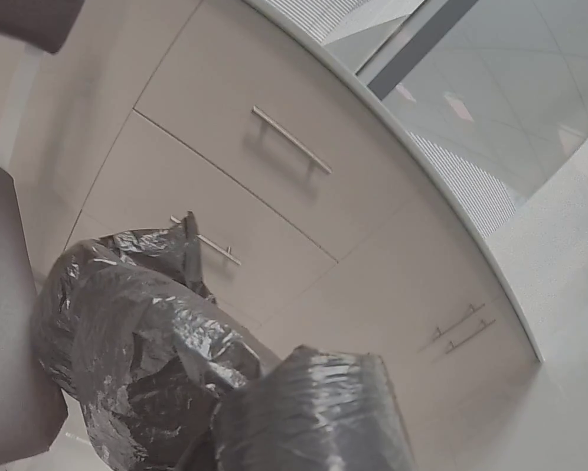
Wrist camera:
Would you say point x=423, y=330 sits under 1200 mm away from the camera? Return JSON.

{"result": true}

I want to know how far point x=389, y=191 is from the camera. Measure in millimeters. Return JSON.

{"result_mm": 530}

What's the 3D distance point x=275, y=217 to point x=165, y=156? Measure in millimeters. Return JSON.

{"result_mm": 213}

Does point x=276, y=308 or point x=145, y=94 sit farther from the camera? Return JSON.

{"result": "point x=276, y=308"}

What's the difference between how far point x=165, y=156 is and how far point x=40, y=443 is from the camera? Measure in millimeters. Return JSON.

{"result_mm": 322}

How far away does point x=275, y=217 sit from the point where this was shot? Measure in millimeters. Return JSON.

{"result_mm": 538}

